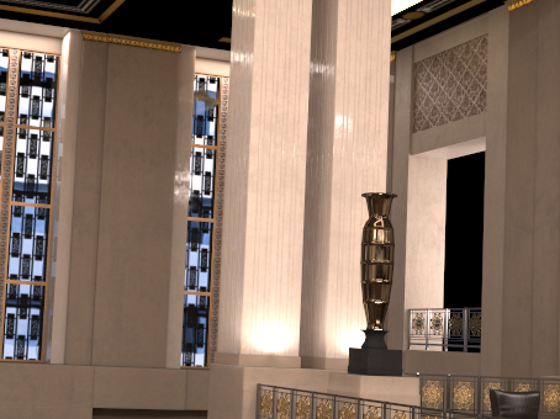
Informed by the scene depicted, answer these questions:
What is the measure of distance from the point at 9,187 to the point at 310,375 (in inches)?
328

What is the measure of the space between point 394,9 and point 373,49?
13.3 ft

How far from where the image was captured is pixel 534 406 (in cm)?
1217

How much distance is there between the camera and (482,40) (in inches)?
671

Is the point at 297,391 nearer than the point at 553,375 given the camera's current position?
Yes

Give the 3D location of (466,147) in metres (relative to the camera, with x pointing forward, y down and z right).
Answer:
(17.65, -0.98, 2.94)

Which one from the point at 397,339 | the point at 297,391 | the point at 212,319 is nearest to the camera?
the point at 297,391

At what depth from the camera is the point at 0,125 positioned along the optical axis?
1824 centimetres

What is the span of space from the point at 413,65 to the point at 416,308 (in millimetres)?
4101

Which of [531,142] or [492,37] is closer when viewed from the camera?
[531,142]

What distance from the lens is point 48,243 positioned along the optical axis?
724 inches

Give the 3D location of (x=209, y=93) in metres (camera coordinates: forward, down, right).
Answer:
(19.94, -2.13, -1.31)

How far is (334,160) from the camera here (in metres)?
12.5

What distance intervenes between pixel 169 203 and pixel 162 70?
2.33 m

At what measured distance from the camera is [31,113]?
18.5 metres

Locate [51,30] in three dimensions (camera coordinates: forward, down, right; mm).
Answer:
(18357, -3065, -3905)

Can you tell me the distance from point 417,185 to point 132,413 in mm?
6196

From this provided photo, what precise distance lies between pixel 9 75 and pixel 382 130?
26.8ft

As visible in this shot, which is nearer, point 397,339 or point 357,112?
point 357,112

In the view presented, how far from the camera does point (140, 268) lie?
60.3 ft

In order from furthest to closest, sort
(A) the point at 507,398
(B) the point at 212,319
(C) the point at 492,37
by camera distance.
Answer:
(B) the point at 212,319 > (C) the point at 492,37 > (A) the point at 507,398

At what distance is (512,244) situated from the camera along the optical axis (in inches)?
620

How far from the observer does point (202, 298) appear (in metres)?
19.5
